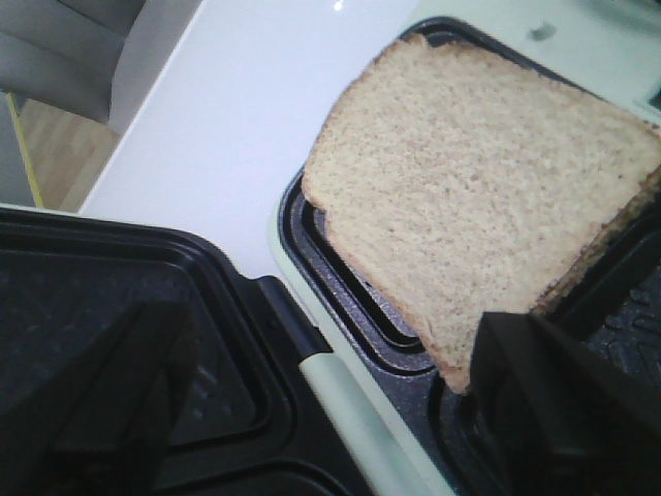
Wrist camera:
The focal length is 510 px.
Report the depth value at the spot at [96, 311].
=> approx. 188 millimeters
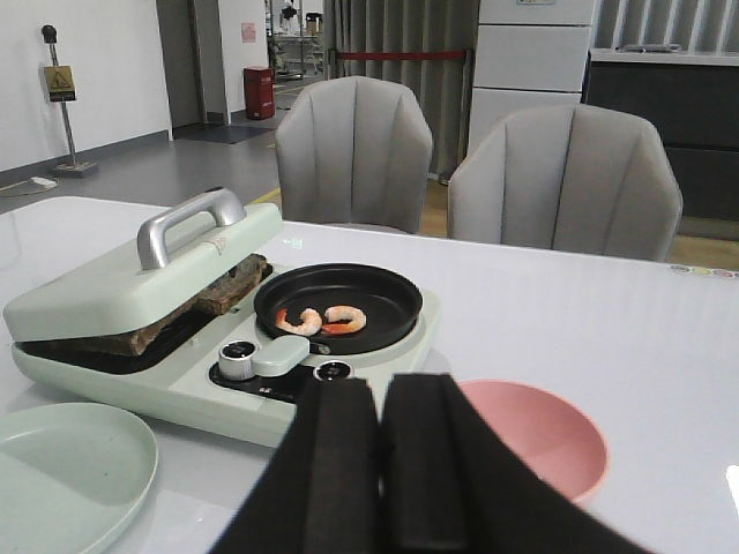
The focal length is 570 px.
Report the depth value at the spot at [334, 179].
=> approx. 1843 millimeters
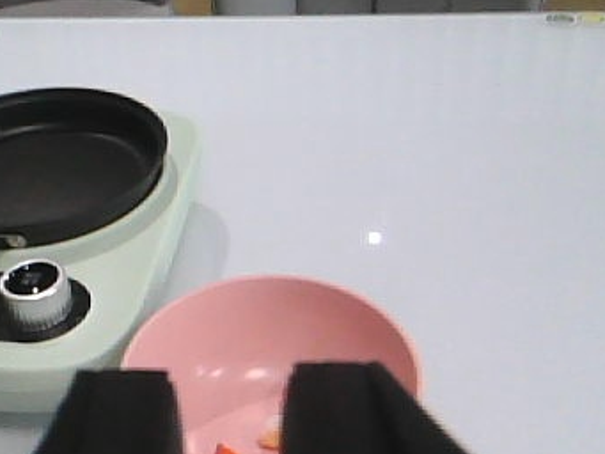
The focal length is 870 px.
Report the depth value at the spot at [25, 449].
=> approx. 425 millimeters
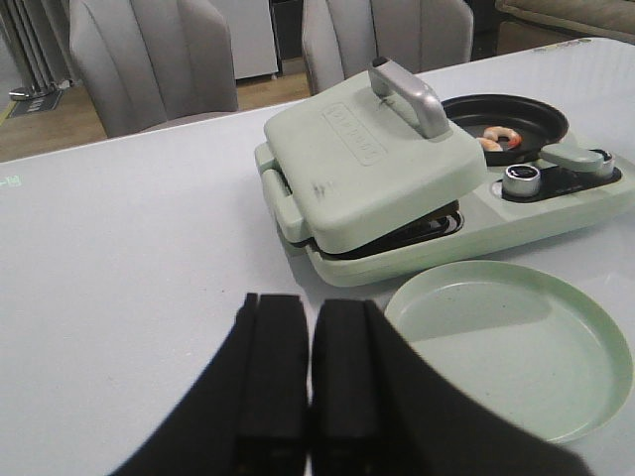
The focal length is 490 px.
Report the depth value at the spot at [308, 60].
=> approx. 1272 millimeters
